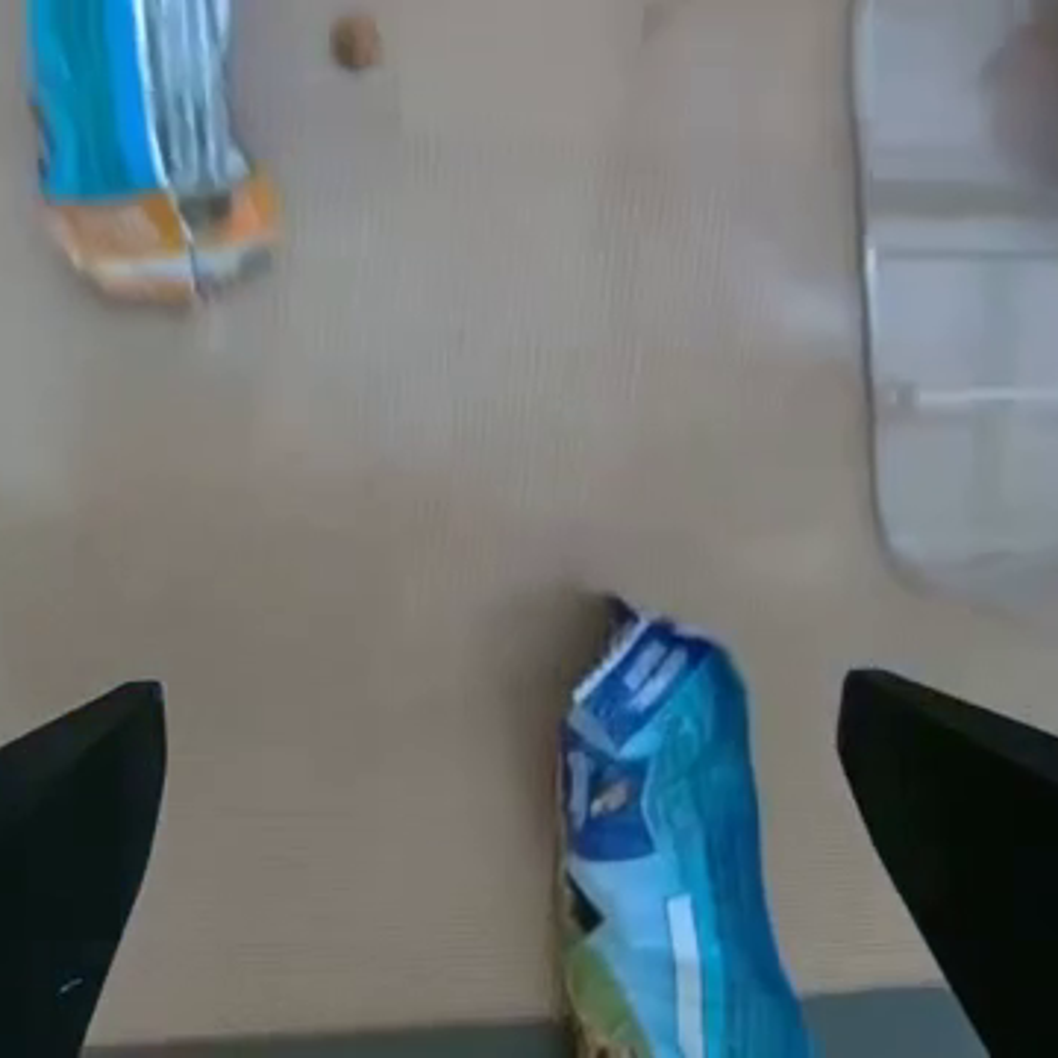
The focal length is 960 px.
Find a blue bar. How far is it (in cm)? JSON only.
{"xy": [668, 853], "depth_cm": 17.5}
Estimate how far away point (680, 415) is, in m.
0.189
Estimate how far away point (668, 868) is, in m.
0.176
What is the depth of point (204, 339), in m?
0.165
